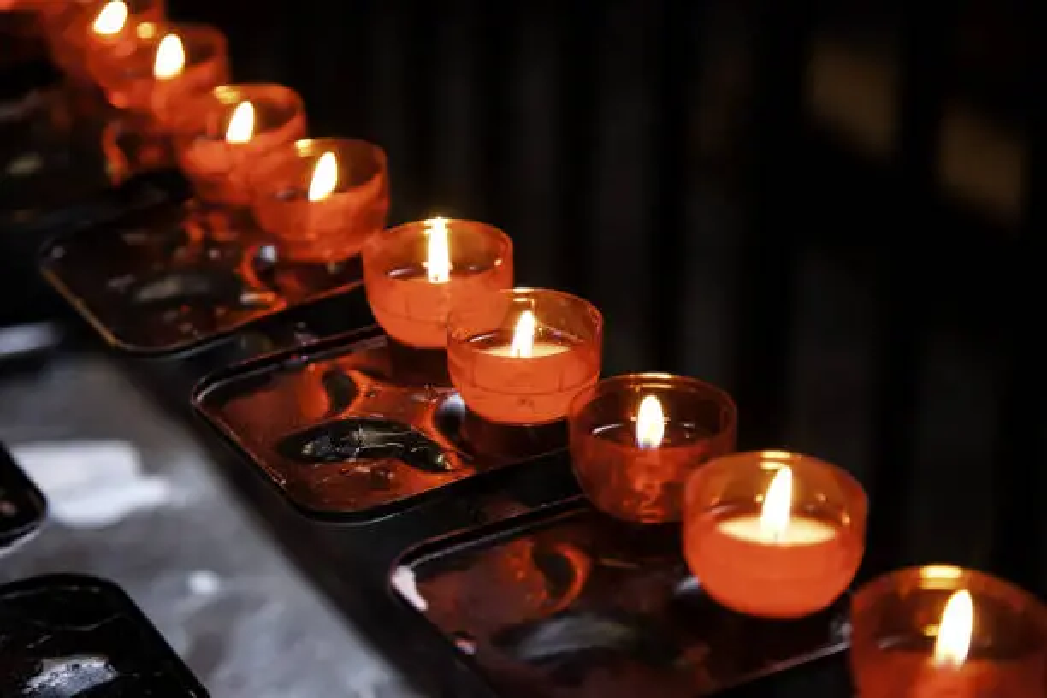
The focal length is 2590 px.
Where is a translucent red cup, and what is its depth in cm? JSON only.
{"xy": [647, 442], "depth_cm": 78.7}
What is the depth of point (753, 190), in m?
0.904
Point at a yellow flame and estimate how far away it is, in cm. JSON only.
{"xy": [777, 505], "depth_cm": 74.4}
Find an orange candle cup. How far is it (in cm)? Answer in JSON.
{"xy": [774, 532], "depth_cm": 74.0}
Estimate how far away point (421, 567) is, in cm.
78.1
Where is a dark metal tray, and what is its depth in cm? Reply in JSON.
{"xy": [358, 425], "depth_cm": 85.0}
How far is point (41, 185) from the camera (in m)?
1.032
